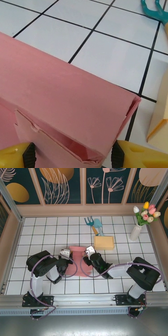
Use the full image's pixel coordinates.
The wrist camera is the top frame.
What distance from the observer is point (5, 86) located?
0.08 meters

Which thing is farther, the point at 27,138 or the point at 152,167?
the point at 27,138

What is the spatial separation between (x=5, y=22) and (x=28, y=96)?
0.26 m

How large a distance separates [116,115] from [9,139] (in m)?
0.13

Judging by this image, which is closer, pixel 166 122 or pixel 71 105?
pixel 71 105

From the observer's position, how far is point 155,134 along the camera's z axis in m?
0.17

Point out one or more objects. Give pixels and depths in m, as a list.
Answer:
- teal hand rake [157, 3]: 0.376 m

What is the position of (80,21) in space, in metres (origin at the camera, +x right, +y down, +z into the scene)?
(-0.006, -0.109, 0.314)

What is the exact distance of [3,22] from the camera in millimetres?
287

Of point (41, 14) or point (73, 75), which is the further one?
point (41, 14)

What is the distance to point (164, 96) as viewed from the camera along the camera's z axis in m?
0.18

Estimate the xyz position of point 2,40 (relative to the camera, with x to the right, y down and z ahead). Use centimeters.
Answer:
(-4.9, -2.6, 10.2)

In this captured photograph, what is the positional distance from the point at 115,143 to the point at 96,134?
23 millimetres

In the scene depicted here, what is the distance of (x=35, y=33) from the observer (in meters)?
0.28

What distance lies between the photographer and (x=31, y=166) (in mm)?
86

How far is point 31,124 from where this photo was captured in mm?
82

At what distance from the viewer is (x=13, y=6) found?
323 millimetres

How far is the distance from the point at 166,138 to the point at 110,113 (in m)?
0.12
